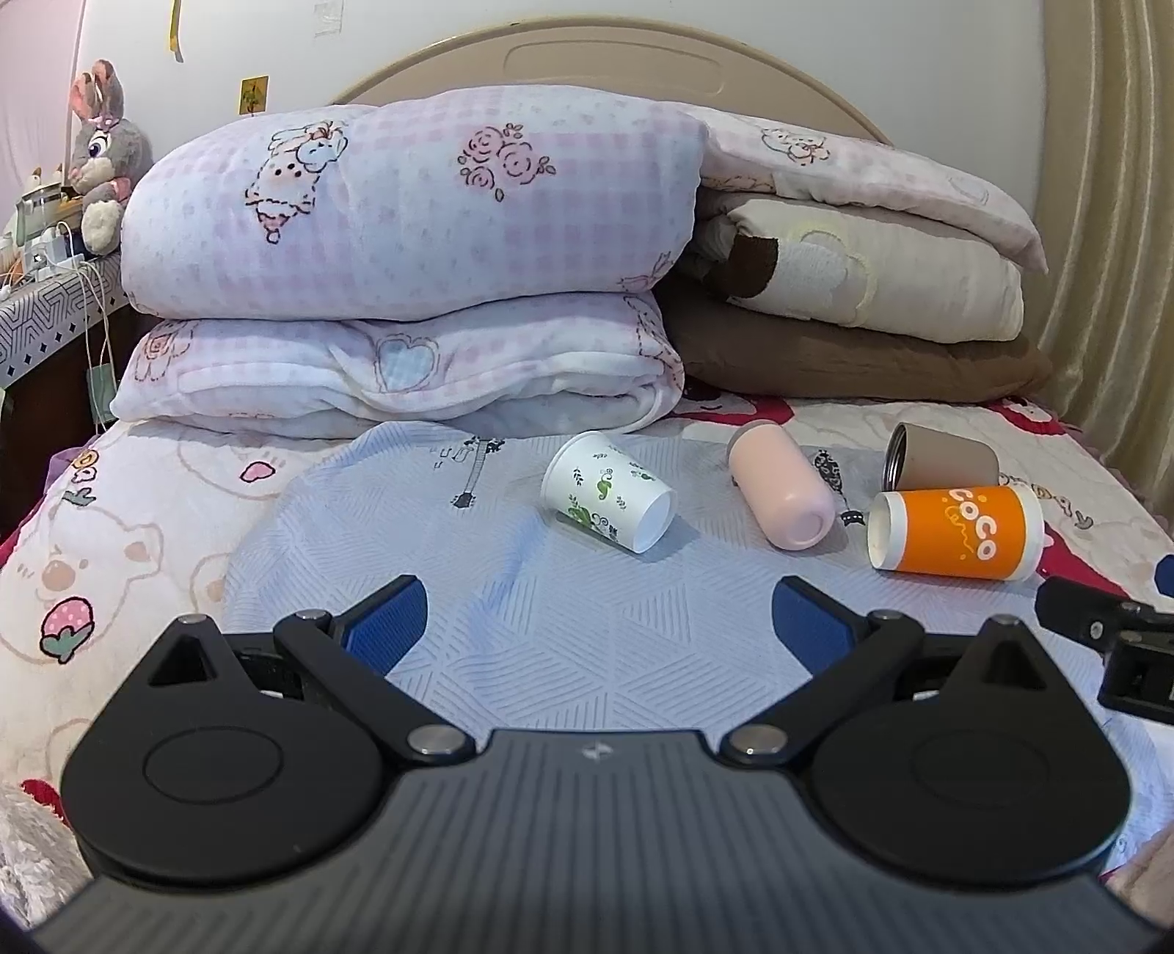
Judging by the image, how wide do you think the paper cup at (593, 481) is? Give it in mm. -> 60
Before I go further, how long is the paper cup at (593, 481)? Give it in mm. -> 94
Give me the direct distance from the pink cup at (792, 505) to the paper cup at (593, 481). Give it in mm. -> 142
